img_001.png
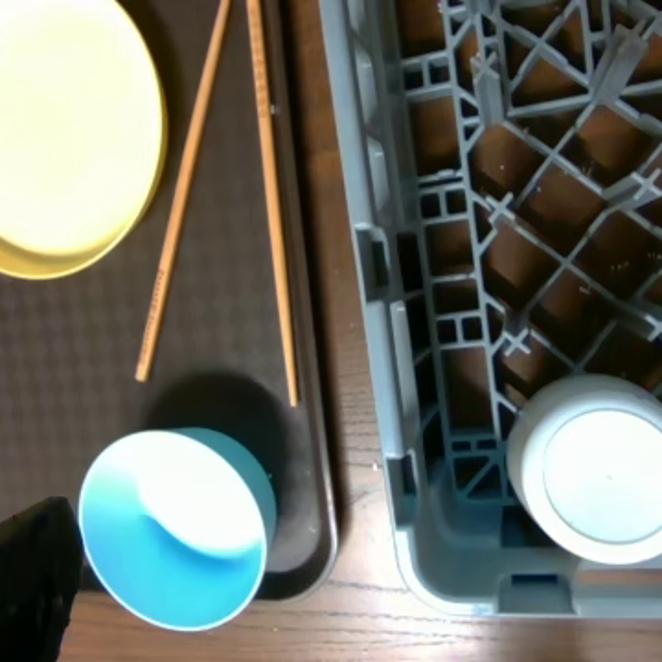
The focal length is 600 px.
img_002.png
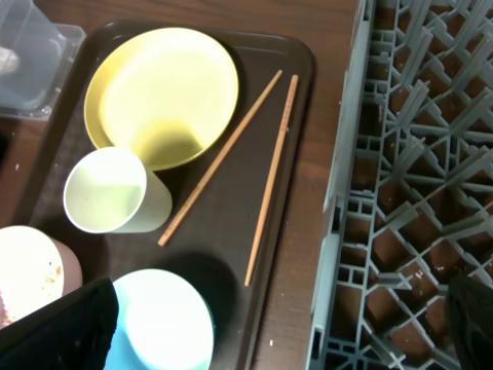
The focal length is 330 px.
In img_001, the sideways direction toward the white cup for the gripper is right.
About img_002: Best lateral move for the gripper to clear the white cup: right.
